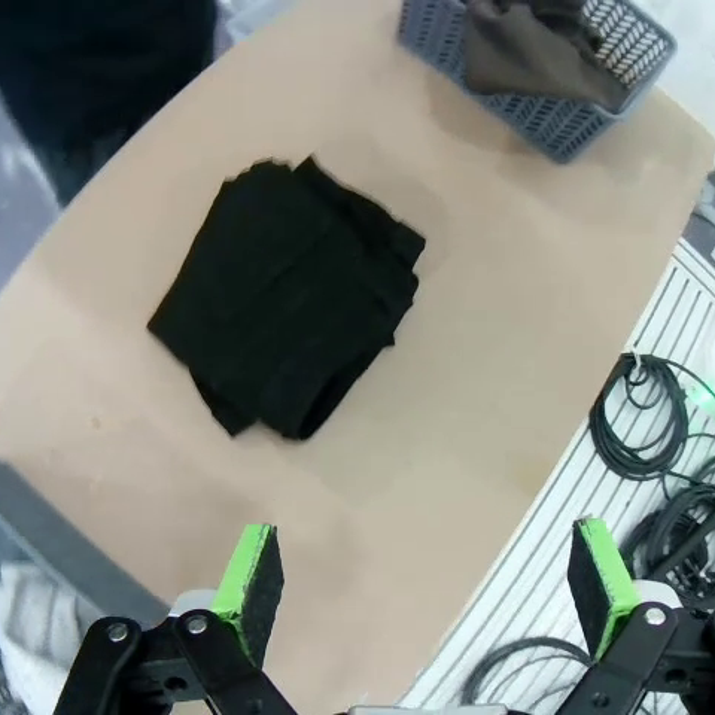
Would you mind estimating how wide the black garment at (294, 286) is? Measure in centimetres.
It measures about 20 cm.
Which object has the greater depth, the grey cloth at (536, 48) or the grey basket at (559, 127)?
That's the grey basket.
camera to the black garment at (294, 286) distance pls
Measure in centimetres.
Roughly 44 cm.
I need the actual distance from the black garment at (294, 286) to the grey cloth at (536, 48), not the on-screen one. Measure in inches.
I get 13 in.
